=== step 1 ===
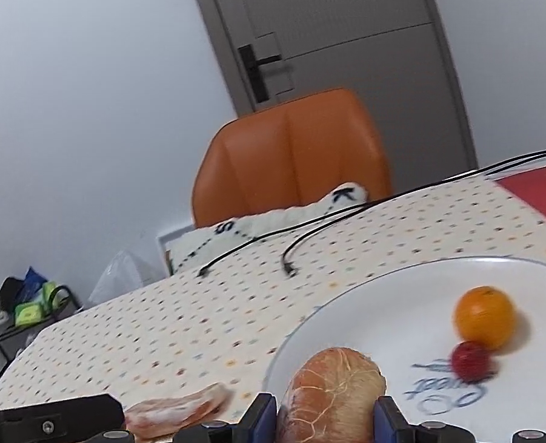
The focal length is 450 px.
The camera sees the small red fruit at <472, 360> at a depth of 9 inches.
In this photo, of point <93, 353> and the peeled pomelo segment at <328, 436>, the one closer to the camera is the peeled pomelo segment at <328, 436>.
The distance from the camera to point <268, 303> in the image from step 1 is 17 inches.
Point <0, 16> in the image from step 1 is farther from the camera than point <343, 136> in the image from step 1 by 27 inches.
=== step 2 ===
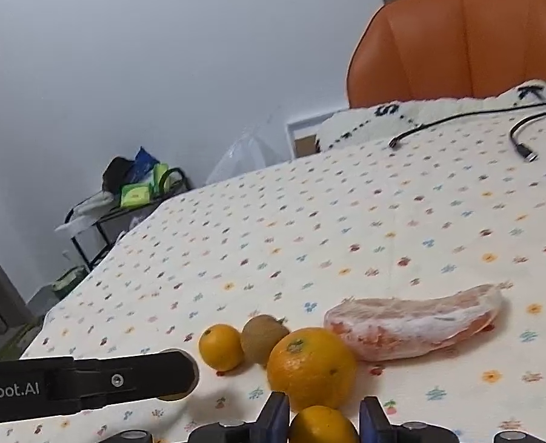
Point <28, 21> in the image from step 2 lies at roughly 71 inches from the camera.
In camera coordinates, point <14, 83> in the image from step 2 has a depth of 78 inches.
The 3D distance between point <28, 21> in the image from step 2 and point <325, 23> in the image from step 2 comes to 55 inches.
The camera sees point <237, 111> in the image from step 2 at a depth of 71 inches.
